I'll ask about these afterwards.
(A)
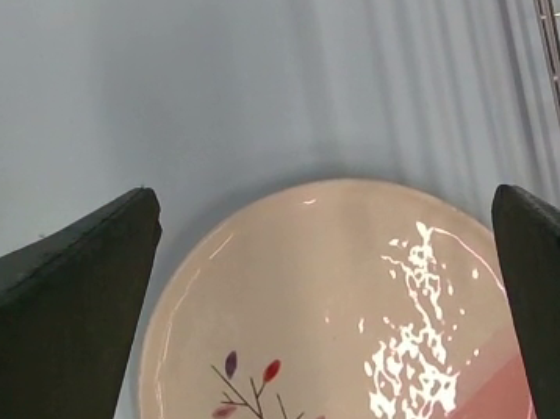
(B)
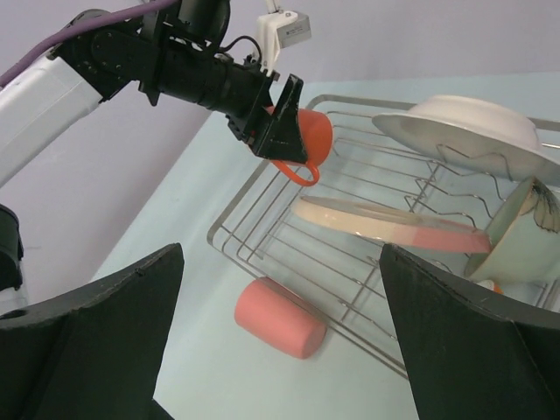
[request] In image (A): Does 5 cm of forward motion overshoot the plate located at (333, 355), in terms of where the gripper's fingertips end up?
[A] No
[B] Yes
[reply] [B]
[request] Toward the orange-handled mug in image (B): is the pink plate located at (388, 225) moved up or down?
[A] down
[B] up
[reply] [B]
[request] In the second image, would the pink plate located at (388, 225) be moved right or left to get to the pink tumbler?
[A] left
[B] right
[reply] [A]
